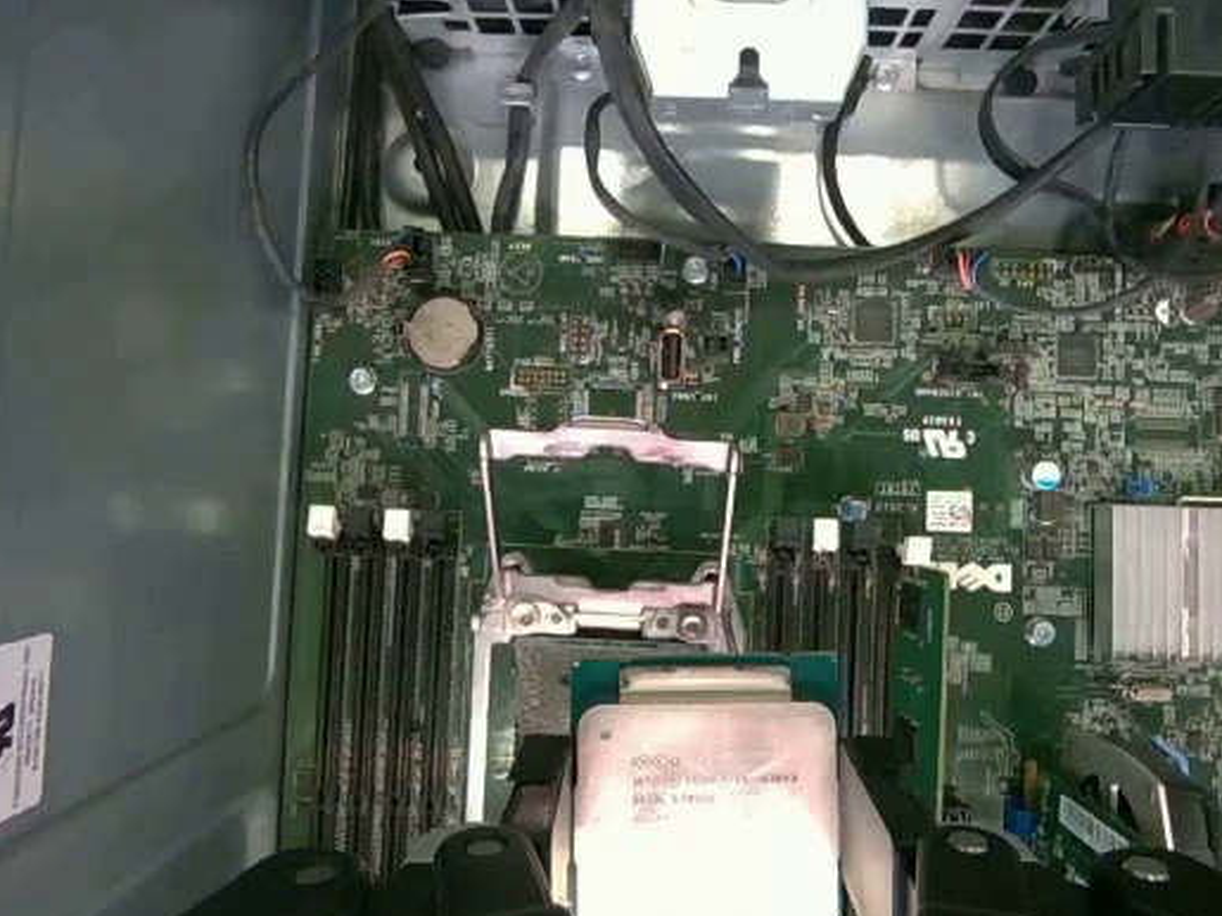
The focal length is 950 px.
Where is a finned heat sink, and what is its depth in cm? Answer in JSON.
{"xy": [1180, 582], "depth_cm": 25.1}
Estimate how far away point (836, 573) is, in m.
0.260
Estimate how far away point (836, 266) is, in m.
0.261
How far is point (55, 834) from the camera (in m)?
0.170
